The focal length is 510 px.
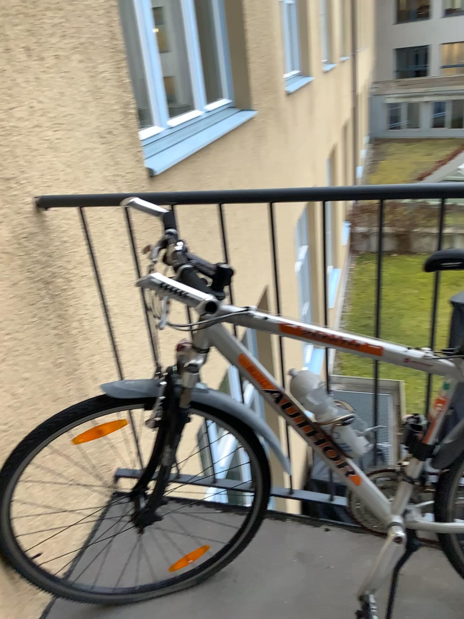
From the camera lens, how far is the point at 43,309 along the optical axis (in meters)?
1.39

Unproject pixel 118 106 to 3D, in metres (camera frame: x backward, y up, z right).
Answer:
(-1.75, 0.67, -0.38)

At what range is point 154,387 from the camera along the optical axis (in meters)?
1.15

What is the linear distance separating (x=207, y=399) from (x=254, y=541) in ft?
1.98

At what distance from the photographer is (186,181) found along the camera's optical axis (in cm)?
256

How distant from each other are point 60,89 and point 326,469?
1261mm

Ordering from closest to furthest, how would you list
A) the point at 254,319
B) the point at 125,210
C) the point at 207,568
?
the point at 254,319
the point at 125,210
the point at 207,568

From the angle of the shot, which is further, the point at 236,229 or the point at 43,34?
the point at 236,229

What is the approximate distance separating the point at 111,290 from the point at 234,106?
88.4 inches

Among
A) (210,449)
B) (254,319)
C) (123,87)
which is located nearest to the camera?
(254,319)

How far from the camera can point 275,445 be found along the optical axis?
1253mm

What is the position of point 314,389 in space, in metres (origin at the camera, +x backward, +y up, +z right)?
(-1.13, -0.19, 0.18)

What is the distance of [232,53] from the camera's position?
137 inches

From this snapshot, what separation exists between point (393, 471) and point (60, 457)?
921 millimetres

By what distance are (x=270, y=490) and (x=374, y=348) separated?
0.54 metres

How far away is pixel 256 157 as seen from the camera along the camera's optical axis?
144 inches

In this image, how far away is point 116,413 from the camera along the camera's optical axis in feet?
5.29

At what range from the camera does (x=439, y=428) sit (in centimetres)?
112

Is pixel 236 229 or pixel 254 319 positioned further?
pixel 236 229

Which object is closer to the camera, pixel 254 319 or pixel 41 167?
pixel 254 319

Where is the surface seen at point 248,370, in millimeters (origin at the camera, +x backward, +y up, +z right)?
(-1140, -149, 40)

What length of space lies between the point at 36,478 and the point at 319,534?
0.82 meters

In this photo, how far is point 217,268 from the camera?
3.57 ft
